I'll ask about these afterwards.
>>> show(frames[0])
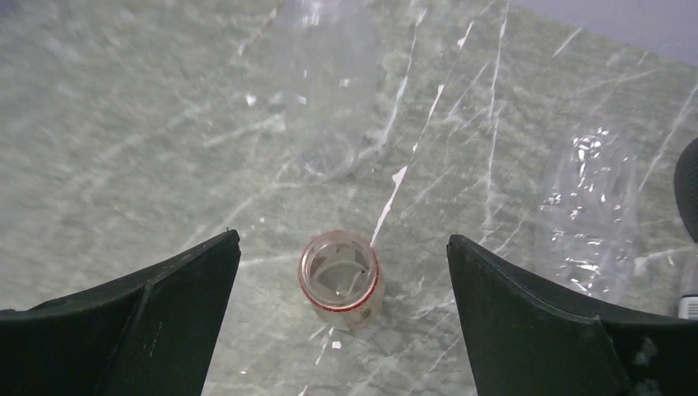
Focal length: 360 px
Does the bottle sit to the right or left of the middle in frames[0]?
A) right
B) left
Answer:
A
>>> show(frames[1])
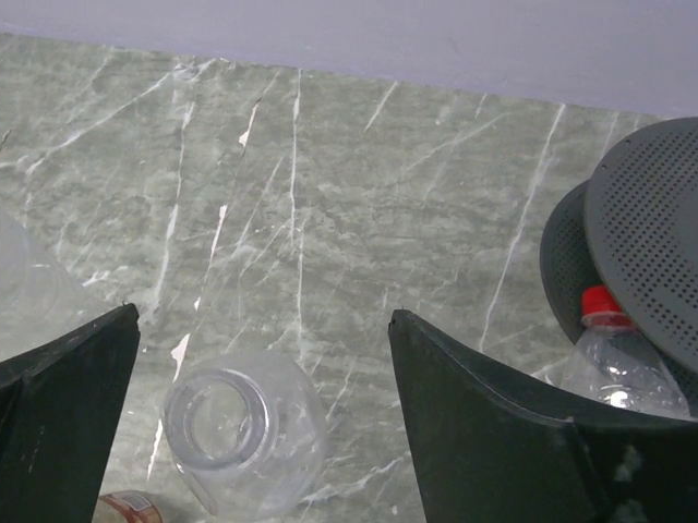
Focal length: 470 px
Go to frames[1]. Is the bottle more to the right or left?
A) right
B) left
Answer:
B
